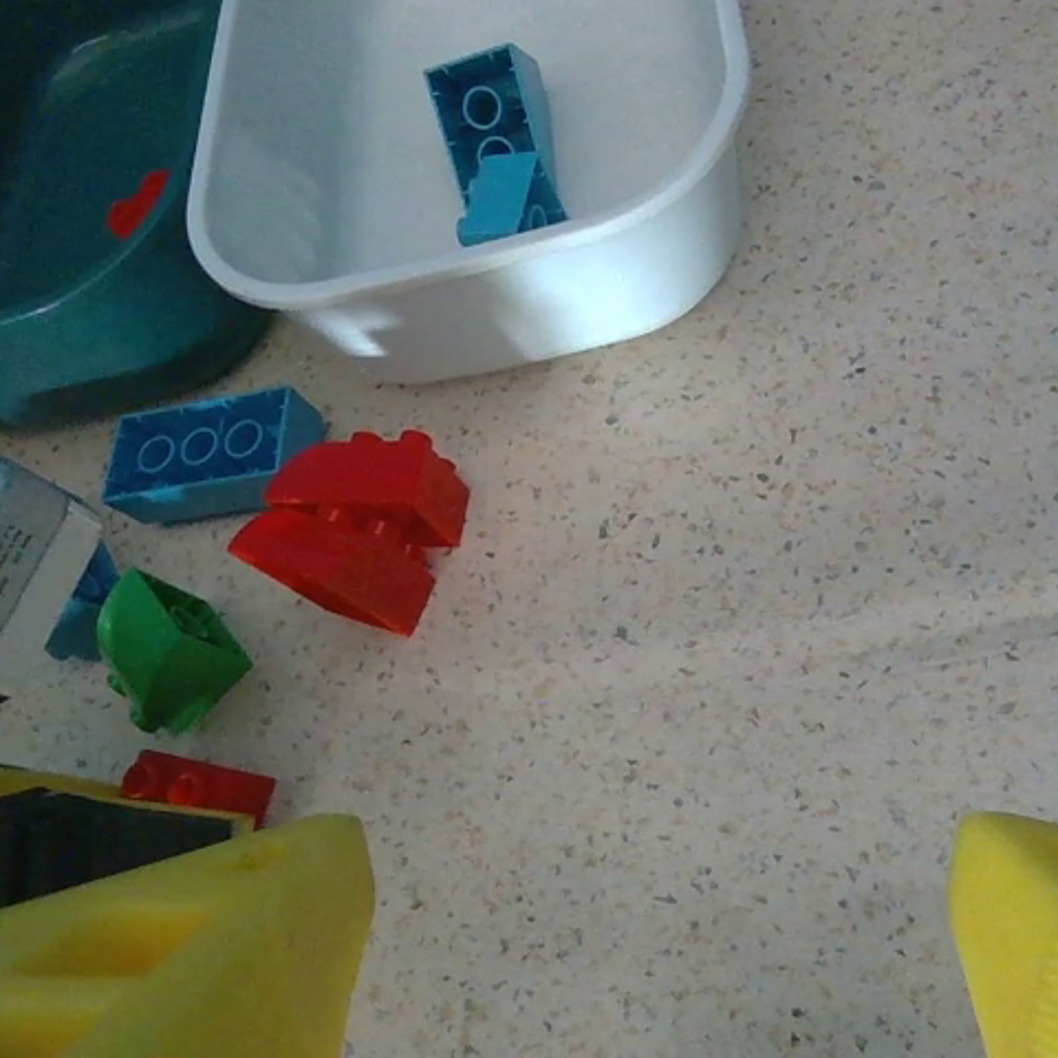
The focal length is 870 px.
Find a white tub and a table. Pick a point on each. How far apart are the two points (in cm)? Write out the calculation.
White tub: at (598, 276), depth: about 22.9 cm
Table: at (995, 441), depth: about 23.3 cm
Offset across the image: about 11.6 cm
Depth offset = 23.3 - 22.9 = 0.4 cm
Total distance = sqrt(offset across the image^2 + depth offset^2) = sqrt(11.6^2 + 0.4^2) = 11.6 cm
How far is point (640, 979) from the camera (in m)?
0.202
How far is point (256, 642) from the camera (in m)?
0.263
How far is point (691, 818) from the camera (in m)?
0.213
